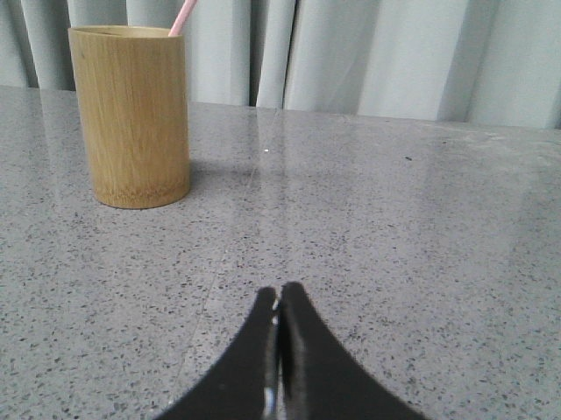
To set a sponge in the opposite half of the image from the holder at x=132, y=116, should the robot put it in the left or right half? Answer in JSON.
=> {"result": "right"}
To slide the holder at x=132, y=116 to the horizontal centre of the photo, which way should it move, right or left? Answer in JSON.
=> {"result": "right"}
